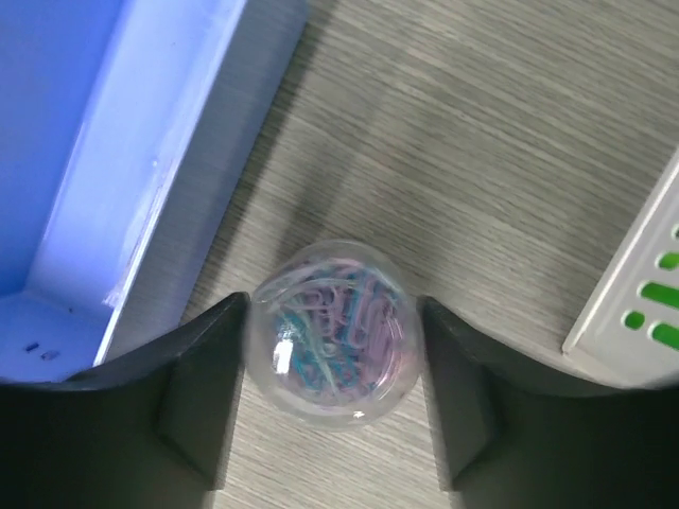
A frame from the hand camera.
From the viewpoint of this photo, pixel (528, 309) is 0.178 m away.
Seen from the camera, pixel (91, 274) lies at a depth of 0.182 m.
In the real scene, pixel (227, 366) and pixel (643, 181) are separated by 0.176 m, point to point.
